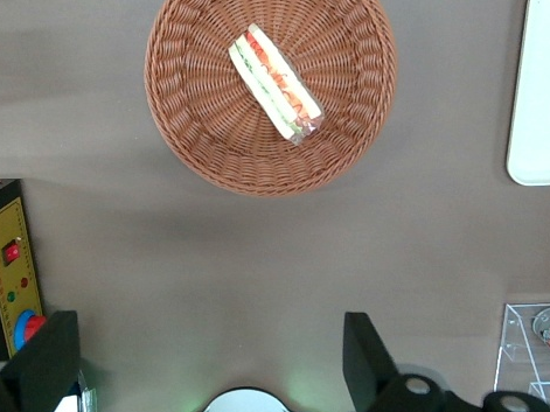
Please say distance from gripper finger tip until the basket at 188,111. (in meters) -> Around 0.443 meters.
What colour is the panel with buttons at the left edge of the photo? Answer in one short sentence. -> The panel is yellow.
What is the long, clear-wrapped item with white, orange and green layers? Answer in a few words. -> A wrapped sandwich
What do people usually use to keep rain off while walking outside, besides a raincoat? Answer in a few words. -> An umbrella
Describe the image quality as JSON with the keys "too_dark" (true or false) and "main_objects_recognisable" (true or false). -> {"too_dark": false, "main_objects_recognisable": true}
